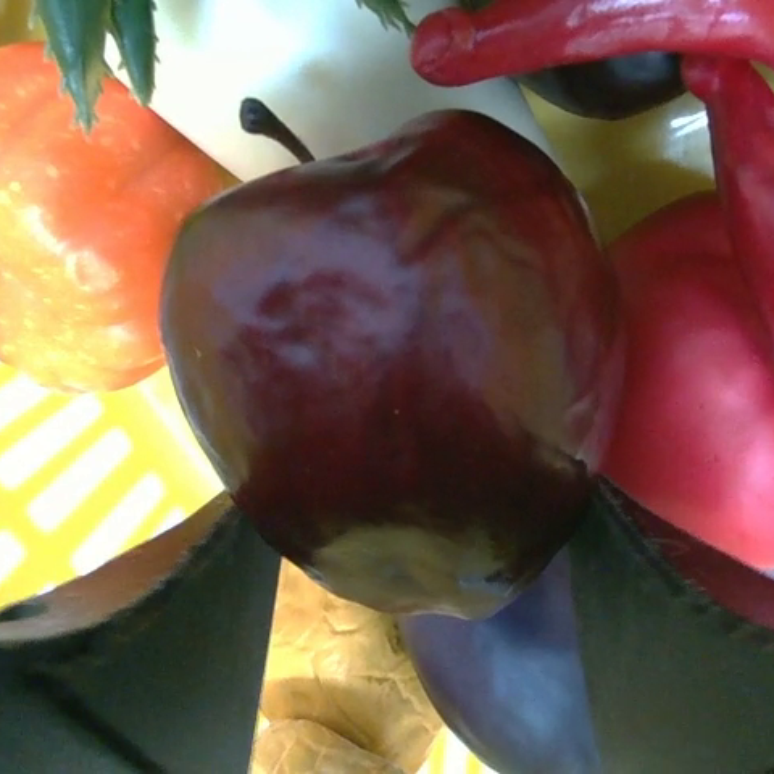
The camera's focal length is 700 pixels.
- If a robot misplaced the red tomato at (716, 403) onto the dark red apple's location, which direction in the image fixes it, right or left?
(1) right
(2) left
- (1)
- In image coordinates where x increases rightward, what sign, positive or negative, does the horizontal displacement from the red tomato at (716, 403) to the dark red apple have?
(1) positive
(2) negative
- (2)
